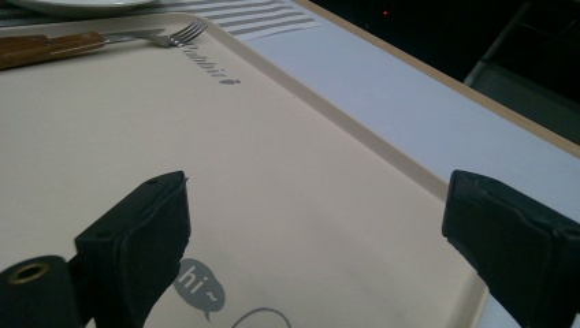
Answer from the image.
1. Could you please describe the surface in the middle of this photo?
It is a cream-coloured tray with a raised rim and grey printed designs, resting on a white surface.
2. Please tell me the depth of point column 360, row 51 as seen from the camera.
I'd estimate 41.3 cm.
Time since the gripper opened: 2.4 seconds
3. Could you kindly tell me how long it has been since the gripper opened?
It has been 2.4 seconds since the gripper opened.
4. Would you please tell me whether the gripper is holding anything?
No, the gripper's jaws are open and nothing is held between them.
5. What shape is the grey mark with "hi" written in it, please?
It is a rounded speech bubble with a small pointed tail.
